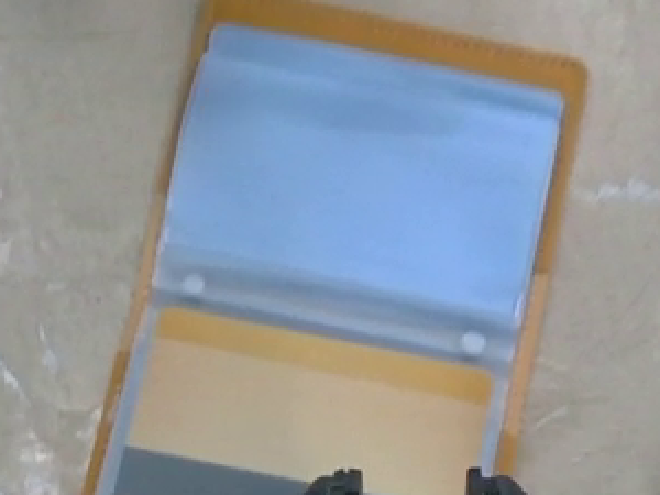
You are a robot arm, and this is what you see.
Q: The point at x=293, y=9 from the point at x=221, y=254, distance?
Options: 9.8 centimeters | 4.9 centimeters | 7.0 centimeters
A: 7.0 centimeters
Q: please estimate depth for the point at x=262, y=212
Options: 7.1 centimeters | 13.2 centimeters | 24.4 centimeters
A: 24.4 centimeters
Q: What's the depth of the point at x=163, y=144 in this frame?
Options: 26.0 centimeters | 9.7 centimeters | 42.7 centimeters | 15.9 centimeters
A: 26.0 centimeters
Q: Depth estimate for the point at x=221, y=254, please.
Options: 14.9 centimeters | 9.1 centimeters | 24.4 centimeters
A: 24.4 centimeters
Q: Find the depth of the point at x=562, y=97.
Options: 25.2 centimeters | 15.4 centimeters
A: 25.2 centimeters
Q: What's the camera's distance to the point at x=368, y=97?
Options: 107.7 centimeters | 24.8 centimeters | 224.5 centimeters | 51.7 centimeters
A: 24.8 centimeters
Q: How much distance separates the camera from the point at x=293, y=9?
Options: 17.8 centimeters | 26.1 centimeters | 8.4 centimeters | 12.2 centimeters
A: 26.1 centimeters
